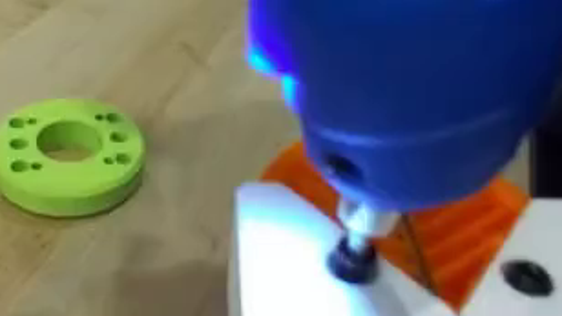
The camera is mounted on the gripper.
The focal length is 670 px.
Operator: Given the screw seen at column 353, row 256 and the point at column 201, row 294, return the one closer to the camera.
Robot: The screw seen at column 353, row 256
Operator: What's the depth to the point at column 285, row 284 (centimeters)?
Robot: 10.3 centimeters
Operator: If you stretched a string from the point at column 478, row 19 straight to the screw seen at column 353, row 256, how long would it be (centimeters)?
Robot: 4.2 centimeters
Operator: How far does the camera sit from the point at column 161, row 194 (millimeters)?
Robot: 388 millimeters
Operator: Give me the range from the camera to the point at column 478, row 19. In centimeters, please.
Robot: 7.9 centimeters
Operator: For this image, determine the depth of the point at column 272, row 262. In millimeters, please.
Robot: 106 millimeters
